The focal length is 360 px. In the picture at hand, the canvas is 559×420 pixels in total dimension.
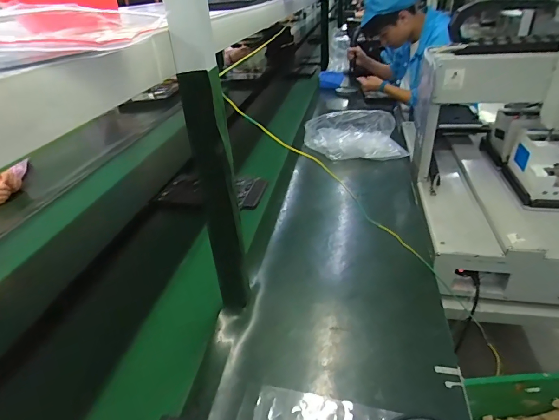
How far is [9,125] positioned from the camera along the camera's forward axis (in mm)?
235

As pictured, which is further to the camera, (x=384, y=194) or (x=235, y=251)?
(x=384, y=194)

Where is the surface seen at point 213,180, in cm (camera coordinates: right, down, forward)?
(-9.2, -4.1, 50.7)

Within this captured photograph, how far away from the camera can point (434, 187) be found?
3.333ft

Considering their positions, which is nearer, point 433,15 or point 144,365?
point 144,365

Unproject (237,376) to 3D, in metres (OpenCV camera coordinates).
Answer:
(-0.064, 0.251, 0.550)

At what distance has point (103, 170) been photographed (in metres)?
1.23

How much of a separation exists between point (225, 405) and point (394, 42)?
4.419 ft

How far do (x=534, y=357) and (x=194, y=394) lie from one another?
4.328 ft

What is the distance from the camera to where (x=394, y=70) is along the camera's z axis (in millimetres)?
1603

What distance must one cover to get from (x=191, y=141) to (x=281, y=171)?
2.026 feet

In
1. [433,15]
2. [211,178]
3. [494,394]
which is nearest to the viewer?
[211,178]

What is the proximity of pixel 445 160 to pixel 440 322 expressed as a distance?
63.7 centimetres

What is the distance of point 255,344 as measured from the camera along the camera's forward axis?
58.8cm

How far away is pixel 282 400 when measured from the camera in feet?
1.70

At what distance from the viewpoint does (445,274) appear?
0.90 metres

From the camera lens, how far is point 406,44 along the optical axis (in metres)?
1.50

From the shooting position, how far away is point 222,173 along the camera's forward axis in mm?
502

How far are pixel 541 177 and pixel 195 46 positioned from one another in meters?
0.87

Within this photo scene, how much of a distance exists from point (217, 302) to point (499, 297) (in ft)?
2.27

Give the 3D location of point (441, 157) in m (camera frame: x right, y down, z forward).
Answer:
(0.496, -0.160, 1.115)

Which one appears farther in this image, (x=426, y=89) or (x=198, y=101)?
(x=426, y=89)

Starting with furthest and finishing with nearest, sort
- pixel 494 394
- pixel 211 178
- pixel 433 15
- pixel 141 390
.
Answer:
1. pixel 433 15
2. pixel 494 394
3. pixel 141 390
4. pixel 211 178
